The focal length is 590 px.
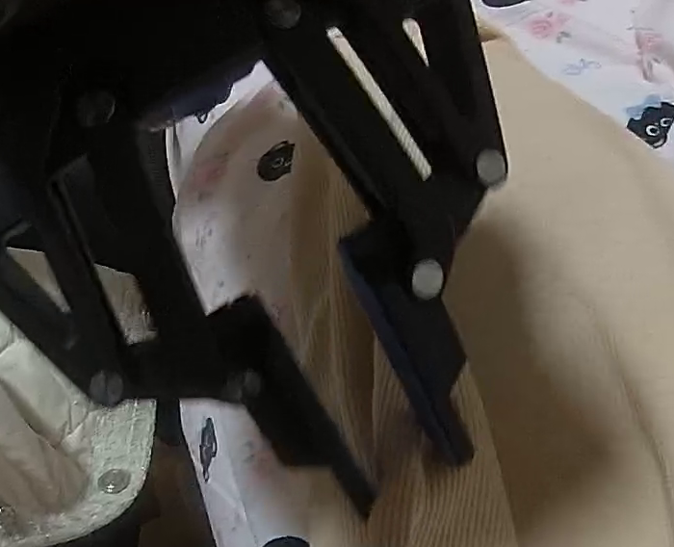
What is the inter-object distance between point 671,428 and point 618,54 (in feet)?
0.622

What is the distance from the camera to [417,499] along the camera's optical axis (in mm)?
144

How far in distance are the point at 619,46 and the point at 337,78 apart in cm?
20.8

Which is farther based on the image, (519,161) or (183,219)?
(183,219)

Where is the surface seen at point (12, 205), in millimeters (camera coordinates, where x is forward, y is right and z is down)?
(96, -58, -15)

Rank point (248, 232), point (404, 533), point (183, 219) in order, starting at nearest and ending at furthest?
1. point (404, 533)
2. point (248, 232)
3. point (183, 219)

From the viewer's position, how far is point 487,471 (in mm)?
147

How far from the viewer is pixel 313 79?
109mm

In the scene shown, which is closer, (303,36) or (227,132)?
(303,36)

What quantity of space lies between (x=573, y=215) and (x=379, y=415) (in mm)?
97

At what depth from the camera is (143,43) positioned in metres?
0.095

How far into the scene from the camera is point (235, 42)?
102 mm

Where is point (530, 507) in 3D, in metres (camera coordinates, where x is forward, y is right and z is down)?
(0.148, 0.053, 0.063)

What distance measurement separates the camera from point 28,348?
1.152 feet

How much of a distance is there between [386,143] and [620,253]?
103 millimetres

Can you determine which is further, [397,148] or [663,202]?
[663,202]

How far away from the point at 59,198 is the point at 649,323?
15.7cm

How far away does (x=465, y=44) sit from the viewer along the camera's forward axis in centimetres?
11.8

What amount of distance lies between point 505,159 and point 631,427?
0.084 meters

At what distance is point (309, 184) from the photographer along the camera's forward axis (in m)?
0.246

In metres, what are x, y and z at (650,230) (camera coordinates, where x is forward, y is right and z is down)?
(0.177, 0.102, -0.019)

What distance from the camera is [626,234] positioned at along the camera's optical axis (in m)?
0.180

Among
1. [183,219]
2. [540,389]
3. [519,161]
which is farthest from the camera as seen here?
[183,219]
